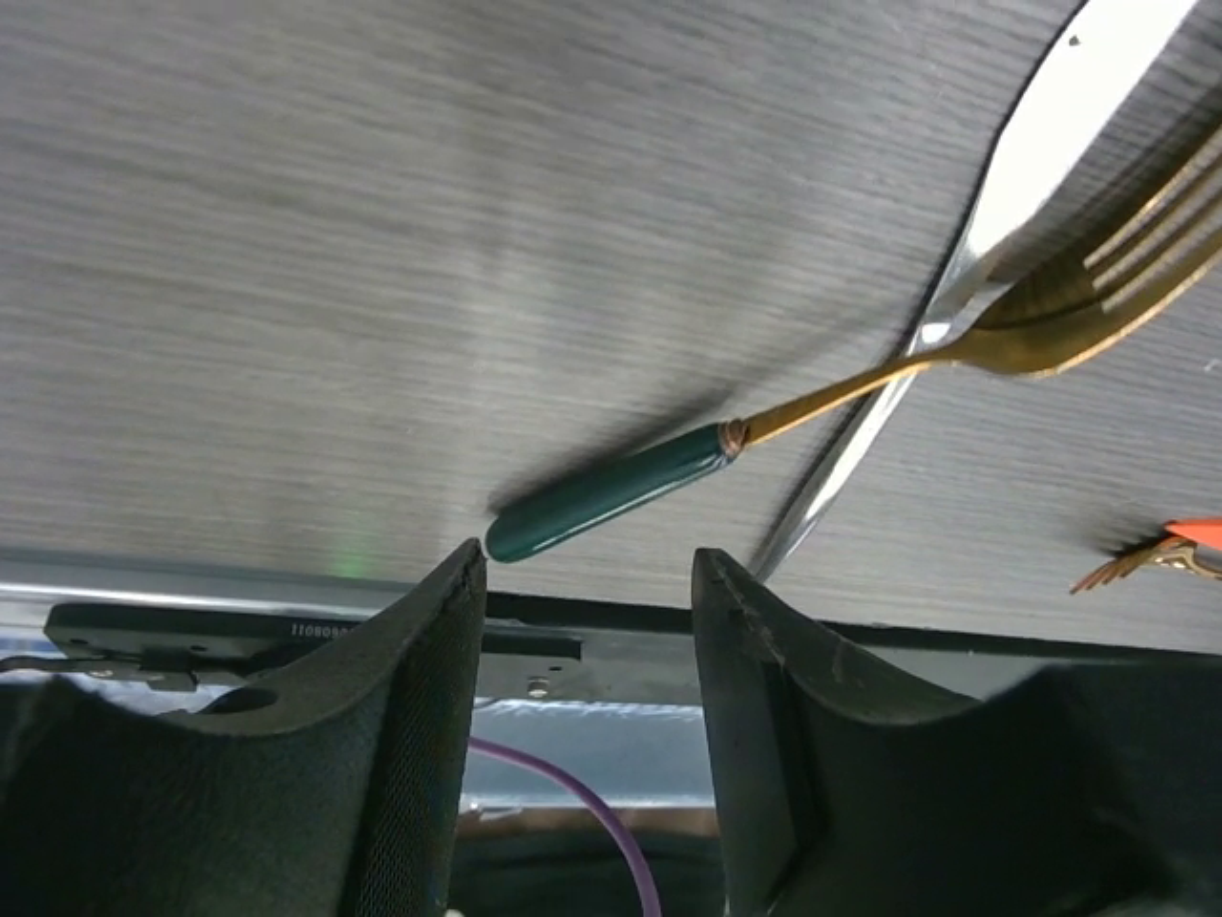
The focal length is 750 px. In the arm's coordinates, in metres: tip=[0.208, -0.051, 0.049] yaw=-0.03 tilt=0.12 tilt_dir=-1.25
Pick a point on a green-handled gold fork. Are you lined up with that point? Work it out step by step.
Green-handled gold fork: at (611, 495)
Where the gripper would land: (589, 399)
Error right in the picture ~ 0.005 m
Error up in the picture ~ -0.026 m
Picture right, in the arm's axes = (cos(yaw), sin(yaw)) = (cos(-0.03), sin(-0.03)) = (1.000, -0.030)
Picture up, in the arm's axes = (-sin(yaw), cos(yaw)) = (0.030, 1.000)
Move = error right * picture right + error up * picture up = 0.005 * (1.000, -0.030) + (-0.026) * (0.030, 1.000) = (0.004, -0.026) m
Goal = tip + move = (0.208, -0.051) + (0.004, -0.026) = (0.212, -0.077) m
Length of the move = sqrt(0.004**2 + (-0.026)**2) = 0.026 m
Lined up (within 0.02 m)? 0.026 >= 0.02, so no
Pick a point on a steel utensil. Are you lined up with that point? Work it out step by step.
Steel utensil: at (1041, 144)
Where the gripper would land: (589, 399)
Error right in the picture ~ 0.071 m
Error up in the picture ~ 0.066 m
Picture right, in the arm's axes = (cos(yaw), sin(yaw)) = (cos(-0.03), sin(-0.03)) = (1.000, -0.030)
Picture up, in the arm's axes = (-sin(yaw), cos(yaw)) = (0.030, 1.000)
Move = error right * picture right + error up * picture up = 0.071 * (1.000, -0.030) + 0.066 * (0.030, 1.000) = (0.073, 0.064) m
Goal = tip + move = (0.208, -0.051) + (0.073, 0.064) = (0.281, 0.013) m
Length of the move = sqrt(0.073**2 + 0.064**2) = 0.097 m
Lined up (within 0.02 m)? 0.097 >= 0.02, so no
